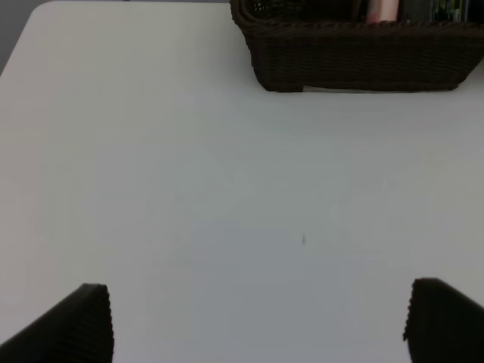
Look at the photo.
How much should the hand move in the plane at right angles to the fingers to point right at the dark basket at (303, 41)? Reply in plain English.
0.056 m to the right and 0.027 m up in the gripper frame.
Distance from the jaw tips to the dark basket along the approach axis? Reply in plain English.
Roughly 0.372 m.
